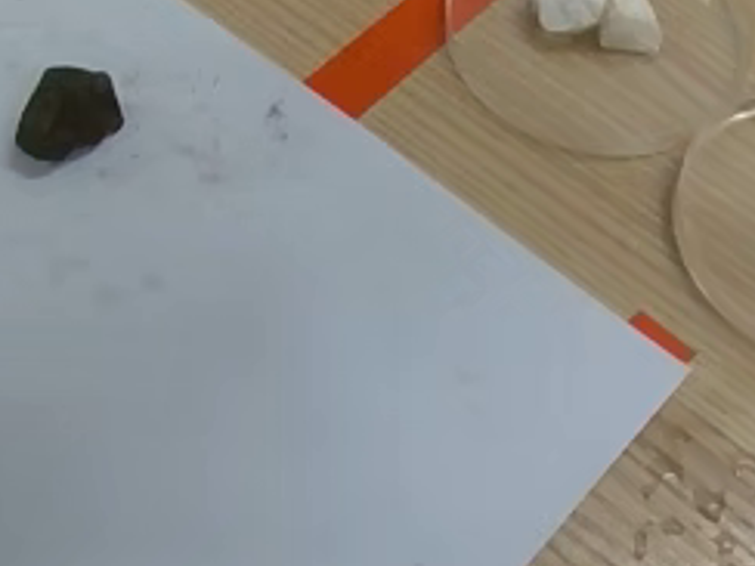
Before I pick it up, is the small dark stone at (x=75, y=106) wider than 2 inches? no
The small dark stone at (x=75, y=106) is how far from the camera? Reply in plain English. Estimated at 12.3 inches.
